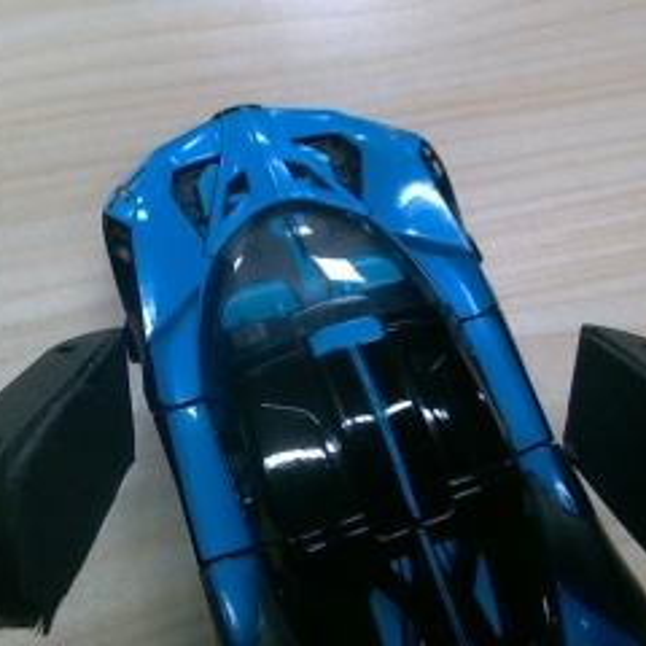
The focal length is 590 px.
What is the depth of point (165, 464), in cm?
11.7
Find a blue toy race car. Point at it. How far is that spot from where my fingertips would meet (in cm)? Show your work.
Where the fingertips would meet: pixel (343, 362), depth ≈ 11.4 cm
Blue toy race car: pixel (394, 526), depth ≈ 7.3 cm
Forward = object depth - fingertip depth = 7.3 - 11.4 = -4.1 cm
Right of the fingertips ≈ 0.3 cm
Down from the fingertips ≈ 1.8 cm
Straight-line distance = √(forward² + right² + down²) = √((-4.1)² + 0.3² + 1.8²) = 4.5 cm
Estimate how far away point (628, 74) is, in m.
0.16
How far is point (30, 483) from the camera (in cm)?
6.3
